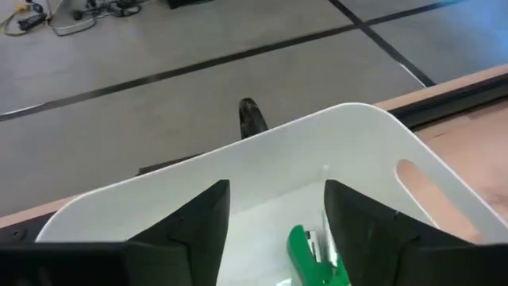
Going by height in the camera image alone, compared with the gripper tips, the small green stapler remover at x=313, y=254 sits lower.
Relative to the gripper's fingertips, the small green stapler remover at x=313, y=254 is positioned 2.6 cm to the right, 6.4 cm down and 3.1 cm forward.
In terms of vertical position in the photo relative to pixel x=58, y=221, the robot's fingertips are further up.
